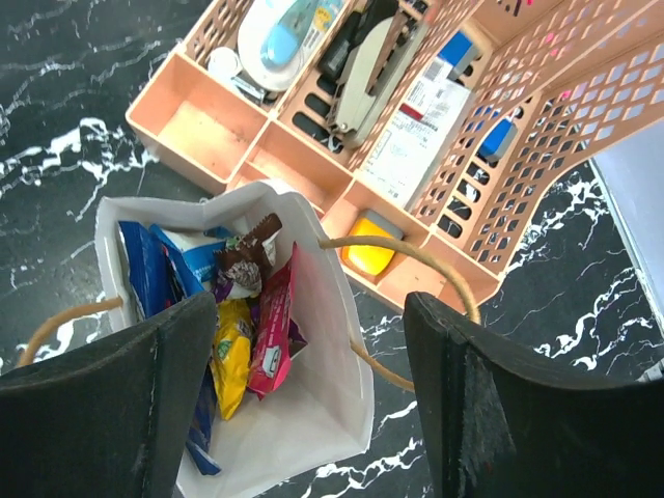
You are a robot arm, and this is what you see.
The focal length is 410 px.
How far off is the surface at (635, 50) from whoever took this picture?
14.6 inches.
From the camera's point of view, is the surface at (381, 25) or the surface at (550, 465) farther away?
The surface at (381, 25).
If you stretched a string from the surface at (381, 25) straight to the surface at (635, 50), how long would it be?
9.2 inches.
